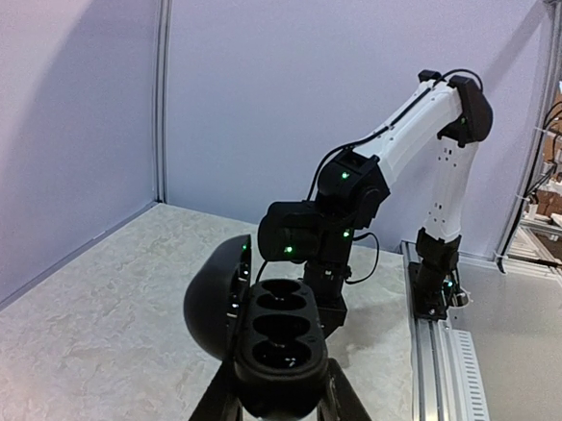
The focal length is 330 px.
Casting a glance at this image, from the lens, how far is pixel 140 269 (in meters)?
0.63

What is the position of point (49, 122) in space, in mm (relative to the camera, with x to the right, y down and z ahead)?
(-466, -175, 530)

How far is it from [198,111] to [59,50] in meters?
0.43

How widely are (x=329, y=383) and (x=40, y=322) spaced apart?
0.58 meters

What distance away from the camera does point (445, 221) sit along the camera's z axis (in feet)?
1.77

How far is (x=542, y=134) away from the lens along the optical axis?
2.040 feet

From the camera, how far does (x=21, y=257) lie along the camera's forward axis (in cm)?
51.2

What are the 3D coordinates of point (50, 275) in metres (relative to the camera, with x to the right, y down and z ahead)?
(-0.482, 0.138, 0.561)

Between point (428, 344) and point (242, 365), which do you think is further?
point (428, 344)

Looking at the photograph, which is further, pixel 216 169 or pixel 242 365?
pixel 216 169

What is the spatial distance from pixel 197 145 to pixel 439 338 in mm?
779

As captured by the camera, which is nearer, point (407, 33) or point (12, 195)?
point (12, 195)

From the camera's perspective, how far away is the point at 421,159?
0.76 m

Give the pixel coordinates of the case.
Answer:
(279, 339)

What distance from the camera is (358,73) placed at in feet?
2.37

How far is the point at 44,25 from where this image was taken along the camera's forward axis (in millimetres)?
442

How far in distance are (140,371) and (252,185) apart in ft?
1.96

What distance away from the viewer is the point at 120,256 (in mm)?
662
